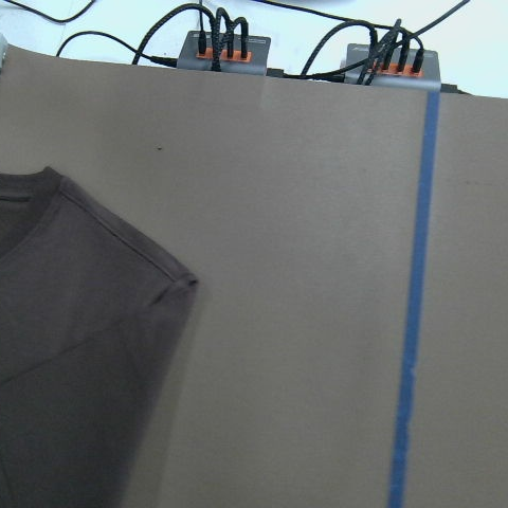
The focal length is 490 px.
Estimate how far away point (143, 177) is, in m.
0.407
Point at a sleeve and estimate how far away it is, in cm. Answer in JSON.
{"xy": [50, 438], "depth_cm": 35.4}
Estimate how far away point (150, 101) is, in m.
0.426
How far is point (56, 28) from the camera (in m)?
0.588
